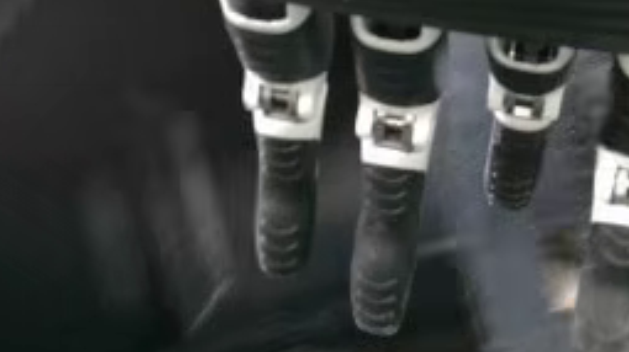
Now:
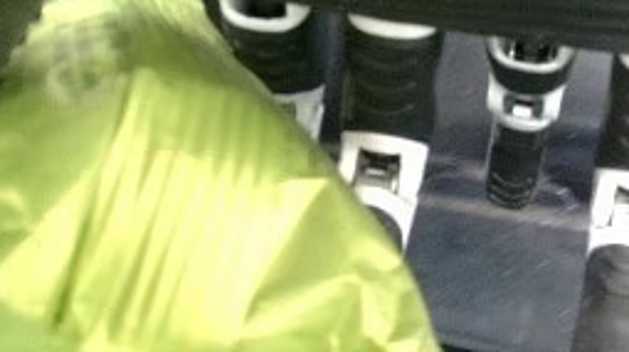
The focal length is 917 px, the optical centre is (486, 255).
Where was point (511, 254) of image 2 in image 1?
out of view
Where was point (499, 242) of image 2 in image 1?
out of view
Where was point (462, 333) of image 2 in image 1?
out of view
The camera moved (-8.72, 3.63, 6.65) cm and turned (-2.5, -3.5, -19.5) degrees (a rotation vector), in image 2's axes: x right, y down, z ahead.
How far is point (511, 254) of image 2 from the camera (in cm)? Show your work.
In image 1: out of view, so can't triangulate
Depth ≈ 23.2 cm
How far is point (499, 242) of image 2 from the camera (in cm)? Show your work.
In image 1: out of view, so can't triangulate
Depth ≈ 23.3 cm
